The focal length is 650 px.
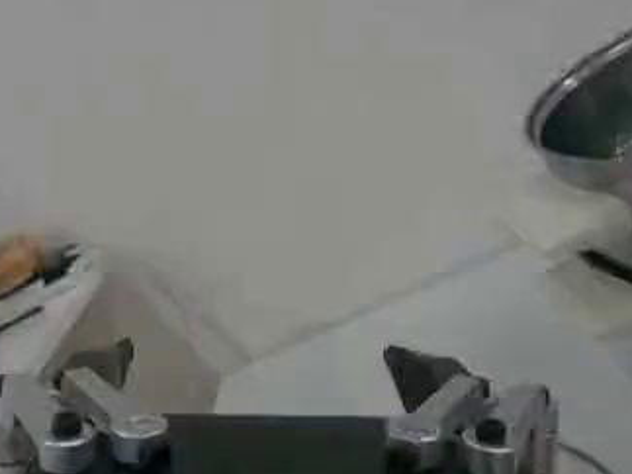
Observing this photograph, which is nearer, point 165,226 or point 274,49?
point 274,49

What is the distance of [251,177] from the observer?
2.450ft

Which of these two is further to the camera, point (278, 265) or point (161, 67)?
point (278, 265)

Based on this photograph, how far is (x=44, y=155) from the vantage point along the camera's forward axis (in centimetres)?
73.3

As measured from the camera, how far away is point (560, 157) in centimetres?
36.6

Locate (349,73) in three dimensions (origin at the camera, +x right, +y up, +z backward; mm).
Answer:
(34, 178, -704)

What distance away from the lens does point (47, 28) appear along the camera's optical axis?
2.230 feet

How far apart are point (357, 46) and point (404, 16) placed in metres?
0.06

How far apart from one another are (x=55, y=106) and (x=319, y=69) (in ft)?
1.01

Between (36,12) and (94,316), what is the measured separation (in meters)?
0.38

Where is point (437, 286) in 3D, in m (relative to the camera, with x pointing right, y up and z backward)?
(0.136, -0.056, -0.776)

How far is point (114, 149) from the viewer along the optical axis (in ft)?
2.40

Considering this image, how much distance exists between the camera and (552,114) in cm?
45.8

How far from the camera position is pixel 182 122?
0.72 metres

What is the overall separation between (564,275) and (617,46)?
0.18 meters

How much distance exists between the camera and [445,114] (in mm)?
723

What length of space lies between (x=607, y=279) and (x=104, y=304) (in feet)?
1.98

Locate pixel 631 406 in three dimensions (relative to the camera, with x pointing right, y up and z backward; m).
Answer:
(0.222, -0.120, -0.503)

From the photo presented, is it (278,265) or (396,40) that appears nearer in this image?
(396,40)

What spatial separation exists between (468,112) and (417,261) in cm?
18.2

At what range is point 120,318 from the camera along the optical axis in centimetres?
80.6
